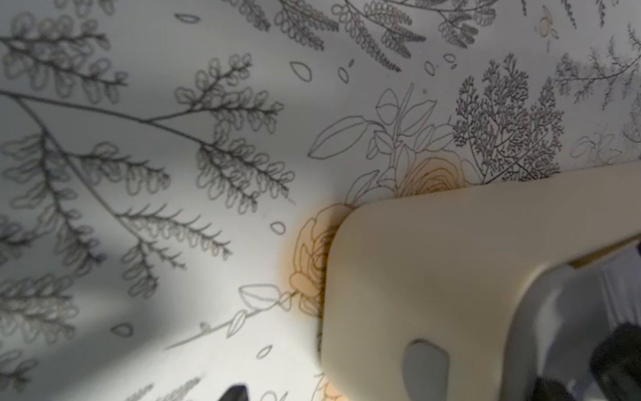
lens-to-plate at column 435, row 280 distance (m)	plate not visible
viewer distance to the long cream-and-grey dispenser box at column 435, row 299 (m)	0.10
pixel column 424, row 63 camera depth (m)	0.14
depth to pixel column 462, row 308 (m)	0.10
